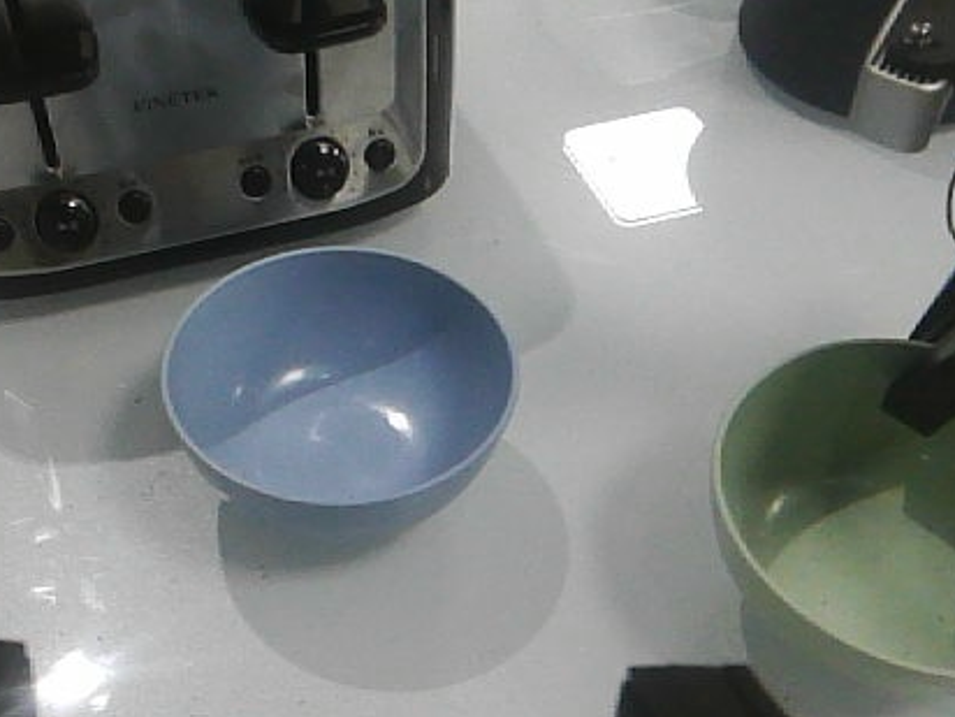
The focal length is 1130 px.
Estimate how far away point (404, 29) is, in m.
0.488
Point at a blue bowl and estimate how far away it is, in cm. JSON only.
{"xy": [341, 384], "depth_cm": 49.1}
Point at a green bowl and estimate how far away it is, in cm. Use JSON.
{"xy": [912, 558], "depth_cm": 42.6}
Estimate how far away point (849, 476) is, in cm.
44.3
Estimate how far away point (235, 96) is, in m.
0.488
